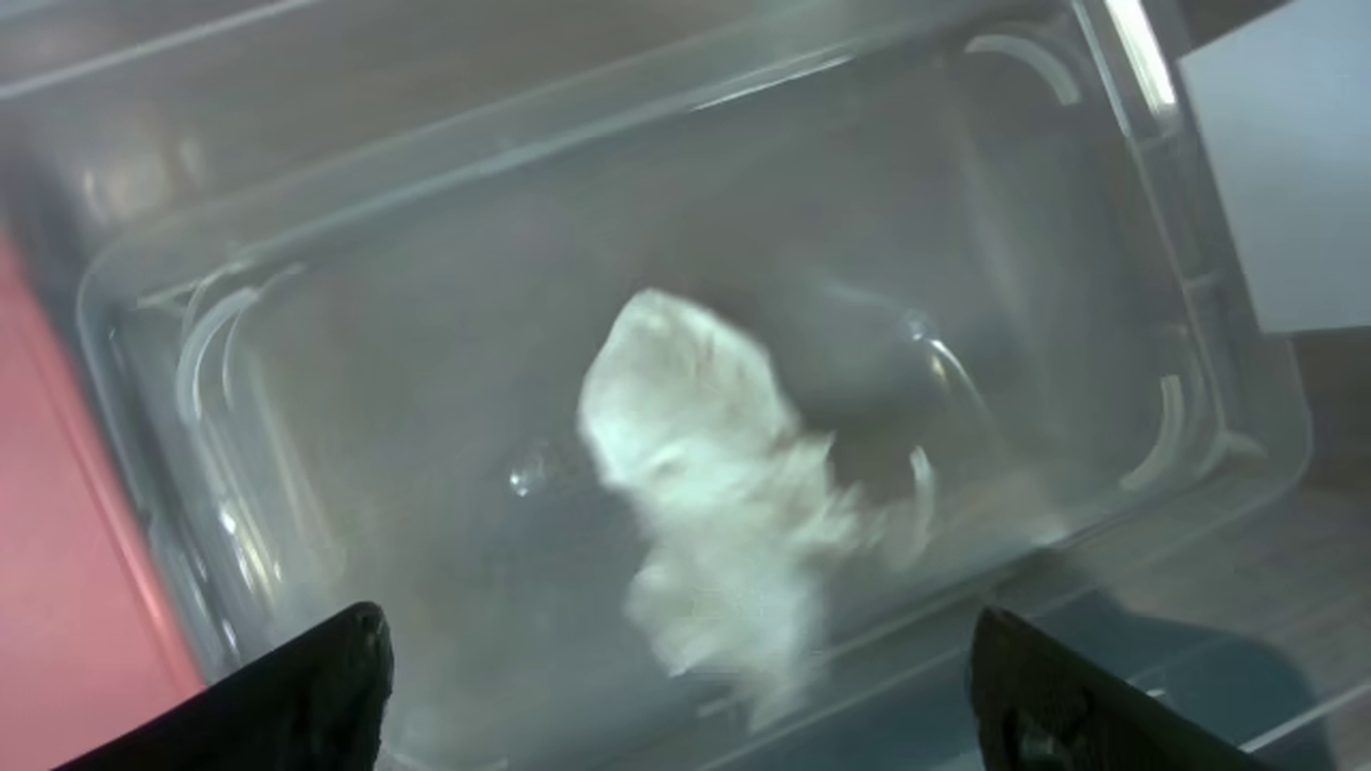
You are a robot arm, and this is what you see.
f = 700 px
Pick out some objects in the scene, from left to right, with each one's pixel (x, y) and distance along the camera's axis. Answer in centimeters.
1. red plastic object: [93, 647]; 17.7 cm
2. white crumpled tissue: [684, 416]; 19.9 cm
3. clear plastic container: [988, 236]; 21.0 cm
4. white card: [1282, 101]; 17.0 cm

